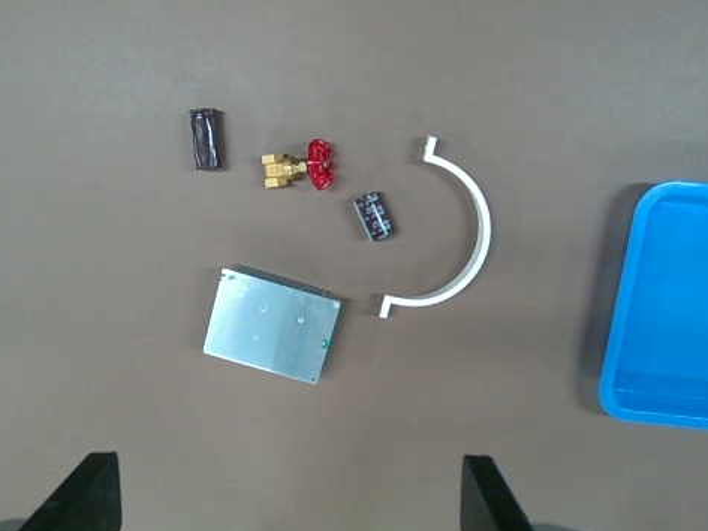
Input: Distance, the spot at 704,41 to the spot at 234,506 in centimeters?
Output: 73.2 cm
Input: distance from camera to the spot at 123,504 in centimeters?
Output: 70.4 cm
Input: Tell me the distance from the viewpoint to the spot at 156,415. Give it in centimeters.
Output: 67.9 cm
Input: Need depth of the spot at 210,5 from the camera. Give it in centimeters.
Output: 58.9 cm
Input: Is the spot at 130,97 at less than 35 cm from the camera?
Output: nope
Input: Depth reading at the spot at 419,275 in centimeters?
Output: 64.7 cm
